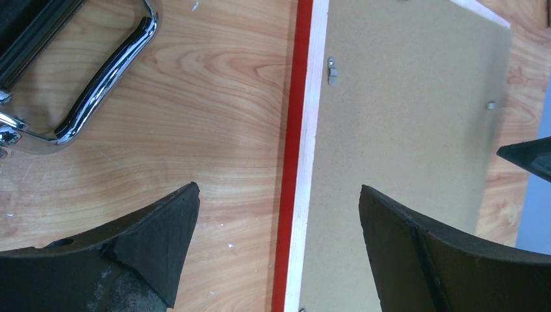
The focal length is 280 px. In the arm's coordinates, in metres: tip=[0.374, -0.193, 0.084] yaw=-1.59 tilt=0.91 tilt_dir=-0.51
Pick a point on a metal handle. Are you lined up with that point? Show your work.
Metal handle: at (19, 139)
Going straight down, the gripper lands at: (226, 170)
Offset right in the picture ≈ -0.110 m
Offset up in the picture ≈ 0.026 m
Picture right, in the arm's axes = (cos(yaw), sin(yaw)) = (cos(-1.59), sin(-1.59)) = (-0.019, -1.000)
Picture up, in the arm's axes = (-sin(yaw), cos(yaw)) = (1.000, -0.019)
Move = offset right × picture right + offset up × picture up = -0.110 × (-0.019, -1.000) + 0.026 × (1.000, -0.019) = (0.028, 0.110) m
Goal = tip + move = (0.374, -0.193) + (0.028, 0.110) = (0.402, -0.083) m
Length of the move = √(0.028² + 0.110²) = 0.114 m
Lined up (within 0.02 m)? 0.114 ≥ 0.02, so no
